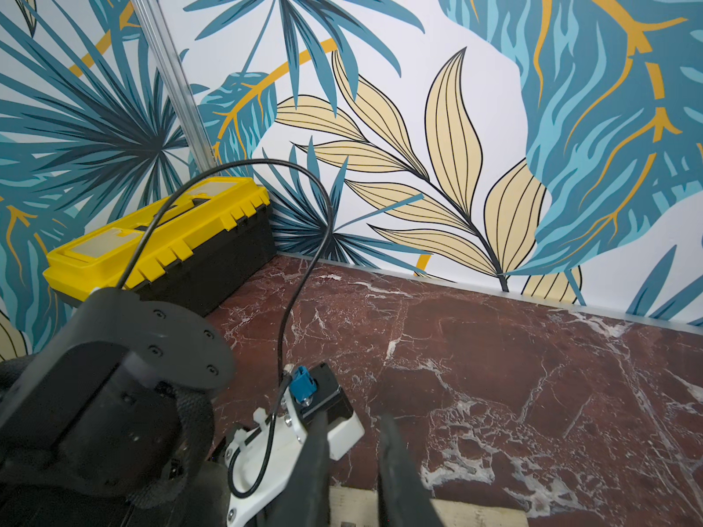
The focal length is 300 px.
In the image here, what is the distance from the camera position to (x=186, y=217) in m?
0.502

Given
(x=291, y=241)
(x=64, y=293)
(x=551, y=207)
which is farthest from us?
(x=291, y=241)

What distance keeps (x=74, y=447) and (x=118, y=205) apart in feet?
1.997

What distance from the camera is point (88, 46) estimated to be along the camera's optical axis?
51.0cm

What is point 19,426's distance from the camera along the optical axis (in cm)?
10.9

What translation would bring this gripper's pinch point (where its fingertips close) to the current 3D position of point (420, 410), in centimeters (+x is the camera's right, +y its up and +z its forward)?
(8.2, -11.6, 26.4)

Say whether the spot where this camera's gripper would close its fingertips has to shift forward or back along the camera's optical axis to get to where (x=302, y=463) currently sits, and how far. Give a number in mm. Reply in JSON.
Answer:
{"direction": "back", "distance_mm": 24}

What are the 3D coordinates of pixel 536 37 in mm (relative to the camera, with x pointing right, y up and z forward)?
(223, 255, 353)

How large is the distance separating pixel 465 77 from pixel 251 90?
39.8 centimetres

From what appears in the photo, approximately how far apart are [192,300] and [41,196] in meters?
0.288

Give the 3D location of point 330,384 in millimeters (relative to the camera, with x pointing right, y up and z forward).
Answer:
(-14, -75, 199)

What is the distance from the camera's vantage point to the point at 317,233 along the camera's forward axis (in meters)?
0.676

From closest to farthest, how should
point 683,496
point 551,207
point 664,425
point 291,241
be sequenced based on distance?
1. point 683,496
2. point 664,425
3. point 551,207
4. point 291,241

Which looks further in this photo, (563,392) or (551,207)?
(551,207)

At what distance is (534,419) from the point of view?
1.094 ft

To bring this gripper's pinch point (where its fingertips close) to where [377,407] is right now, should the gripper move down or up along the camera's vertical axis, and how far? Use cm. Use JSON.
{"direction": "down", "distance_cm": 11.8}

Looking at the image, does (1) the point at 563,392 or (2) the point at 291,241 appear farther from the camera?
(2) the point at 291,241

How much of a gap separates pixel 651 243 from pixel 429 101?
35.5 cm

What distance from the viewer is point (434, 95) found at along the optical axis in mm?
433

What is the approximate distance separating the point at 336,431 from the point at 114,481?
10.7 cm

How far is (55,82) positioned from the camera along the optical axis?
48.1 centimetres

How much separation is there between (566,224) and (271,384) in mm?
481

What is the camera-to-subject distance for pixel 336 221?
2.075ft

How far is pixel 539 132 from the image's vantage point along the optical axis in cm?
39.7

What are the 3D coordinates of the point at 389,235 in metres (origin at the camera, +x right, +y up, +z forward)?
(0.075, 0.053, 0.589)

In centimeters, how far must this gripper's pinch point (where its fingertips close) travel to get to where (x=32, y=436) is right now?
12.3

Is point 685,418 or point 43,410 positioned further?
point 685,418
